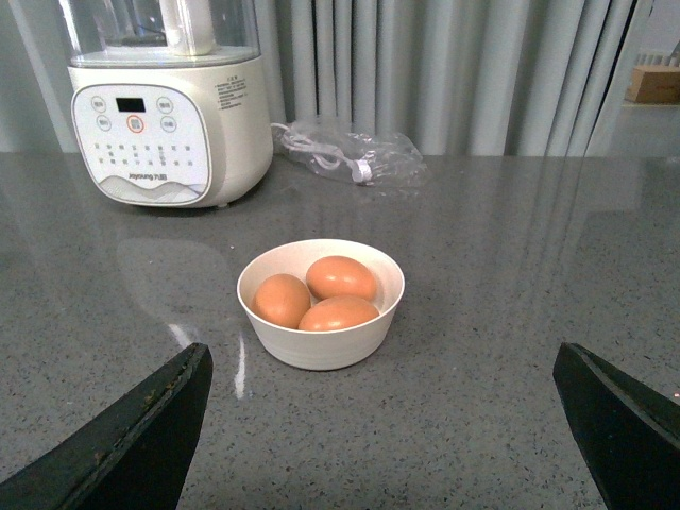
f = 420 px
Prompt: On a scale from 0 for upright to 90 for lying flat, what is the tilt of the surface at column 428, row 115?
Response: ~2°

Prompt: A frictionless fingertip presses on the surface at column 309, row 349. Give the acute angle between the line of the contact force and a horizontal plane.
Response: ~15°

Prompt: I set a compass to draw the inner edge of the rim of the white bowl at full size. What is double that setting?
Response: ~10.9 centimetres

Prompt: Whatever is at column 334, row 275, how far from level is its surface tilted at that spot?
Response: ~30°

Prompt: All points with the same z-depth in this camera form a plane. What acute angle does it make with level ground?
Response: ~60°

